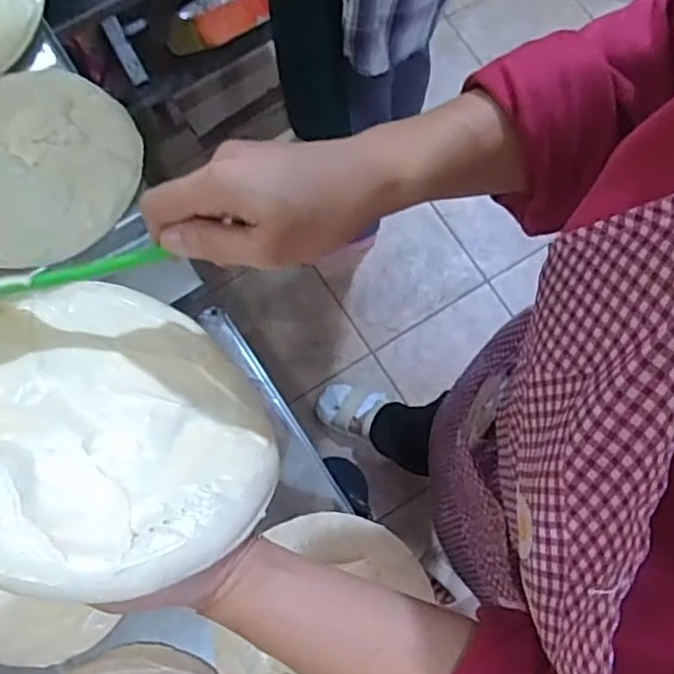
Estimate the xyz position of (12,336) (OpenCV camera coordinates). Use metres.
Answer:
(-0.179, 0.002, 0.369)

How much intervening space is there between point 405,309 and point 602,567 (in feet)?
4.003

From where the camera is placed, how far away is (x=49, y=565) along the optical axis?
0.299m

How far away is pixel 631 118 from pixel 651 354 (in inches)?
6.65

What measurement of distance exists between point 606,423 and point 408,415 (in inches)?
40.88

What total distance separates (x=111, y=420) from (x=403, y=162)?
7.99 inches

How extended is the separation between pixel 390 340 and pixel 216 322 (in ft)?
2.493

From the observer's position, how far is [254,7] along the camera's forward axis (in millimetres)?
1698

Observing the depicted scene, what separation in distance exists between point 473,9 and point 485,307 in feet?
2.371

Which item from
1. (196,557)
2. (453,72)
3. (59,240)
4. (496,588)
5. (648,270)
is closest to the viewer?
(648,270)

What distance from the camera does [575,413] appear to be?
0.243 m

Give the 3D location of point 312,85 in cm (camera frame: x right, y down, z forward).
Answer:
(-3.6, -38.0, 105.7)

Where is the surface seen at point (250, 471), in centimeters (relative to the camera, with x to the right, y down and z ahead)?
(-4.9, 7.7, 36.7)

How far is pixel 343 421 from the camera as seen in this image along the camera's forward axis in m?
1.303

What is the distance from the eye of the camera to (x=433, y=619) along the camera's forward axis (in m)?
0.347

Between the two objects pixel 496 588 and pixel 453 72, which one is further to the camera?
pixel 453 72

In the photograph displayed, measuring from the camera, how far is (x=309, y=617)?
0.335m

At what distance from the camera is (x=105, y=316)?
1.329 feet

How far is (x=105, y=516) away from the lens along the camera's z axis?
1.052ft

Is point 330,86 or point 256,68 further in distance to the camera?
point 256,68

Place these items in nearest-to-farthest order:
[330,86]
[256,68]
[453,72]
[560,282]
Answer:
[560,282]
[330,86]
[256,68]
[453,72]

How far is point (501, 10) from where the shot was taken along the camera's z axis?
5.418 ft

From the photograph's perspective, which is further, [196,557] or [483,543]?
[483,543]
